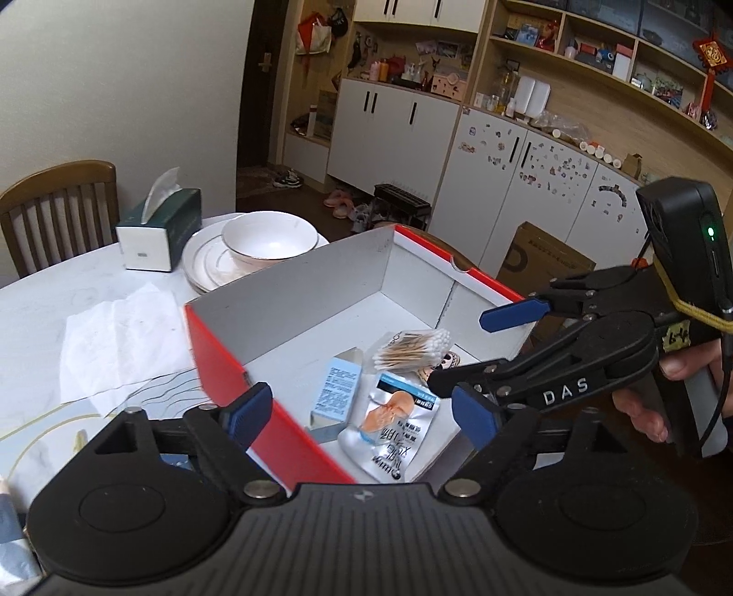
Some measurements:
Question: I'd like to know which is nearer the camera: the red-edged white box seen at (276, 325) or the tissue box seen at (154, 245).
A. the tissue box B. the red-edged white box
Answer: B

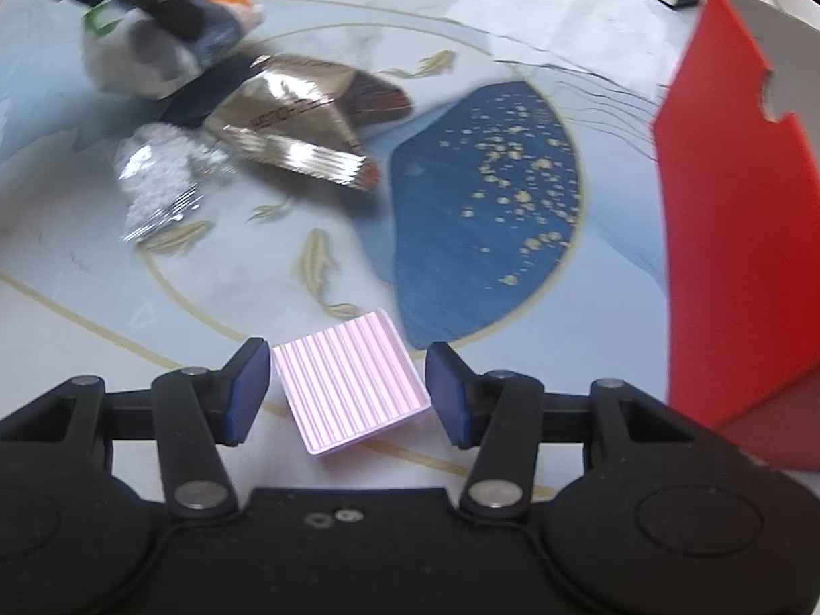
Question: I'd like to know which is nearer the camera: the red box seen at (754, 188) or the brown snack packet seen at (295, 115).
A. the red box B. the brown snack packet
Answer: A

